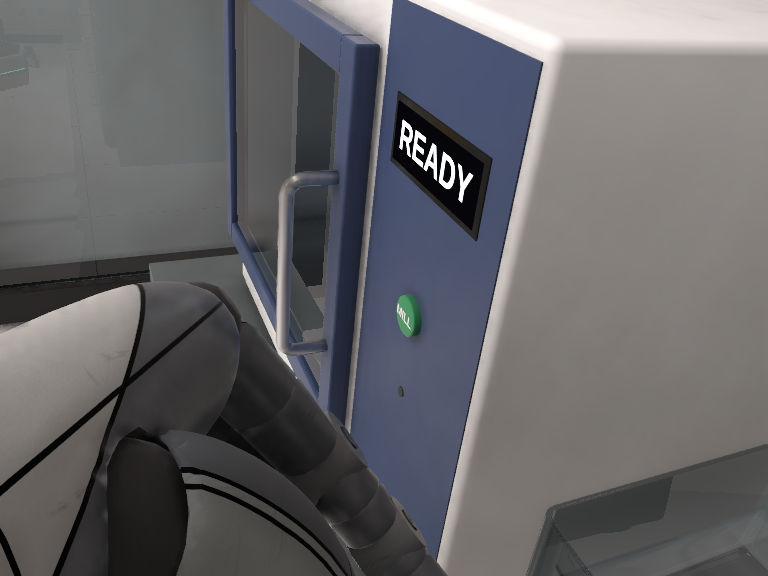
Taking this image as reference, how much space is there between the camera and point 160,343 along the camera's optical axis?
0.102 metres

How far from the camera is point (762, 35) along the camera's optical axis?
326mm

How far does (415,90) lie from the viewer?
37.8 centimetres

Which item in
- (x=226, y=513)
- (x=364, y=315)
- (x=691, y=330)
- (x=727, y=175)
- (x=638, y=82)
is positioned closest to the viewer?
(x=226, y=513)

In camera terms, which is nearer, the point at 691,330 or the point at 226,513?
the point at 226,513

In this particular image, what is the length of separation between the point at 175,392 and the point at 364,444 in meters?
0.446

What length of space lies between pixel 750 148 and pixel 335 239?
0.855 ft

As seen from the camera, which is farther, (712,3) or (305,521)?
(712,3)

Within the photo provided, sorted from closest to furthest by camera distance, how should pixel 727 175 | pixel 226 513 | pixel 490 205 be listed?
pixel 226 513 → pixel 490 205 → pixel 727 175

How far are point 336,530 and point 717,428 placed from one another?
391mm

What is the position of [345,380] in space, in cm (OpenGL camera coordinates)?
(-3.0, -7.3, -54.3)

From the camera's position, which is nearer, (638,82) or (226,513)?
(226,513)

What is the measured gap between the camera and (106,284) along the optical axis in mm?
2278

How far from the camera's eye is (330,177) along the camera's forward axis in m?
0.457

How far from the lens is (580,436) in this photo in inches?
16.26

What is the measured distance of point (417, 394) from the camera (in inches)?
16.77

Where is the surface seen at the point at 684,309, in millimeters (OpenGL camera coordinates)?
(169, -12, -387)

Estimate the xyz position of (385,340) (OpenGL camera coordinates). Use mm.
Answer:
(1, -35, -465)

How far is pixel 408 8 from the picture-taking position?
37.4 cm

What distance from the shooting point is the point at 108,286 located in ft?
7.494

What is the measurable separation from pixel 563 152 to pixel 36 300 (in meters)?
2.262

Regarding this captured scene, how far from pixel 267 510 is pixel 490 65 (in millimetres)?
261

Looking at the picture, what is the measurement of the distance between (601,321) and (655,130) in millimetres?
105
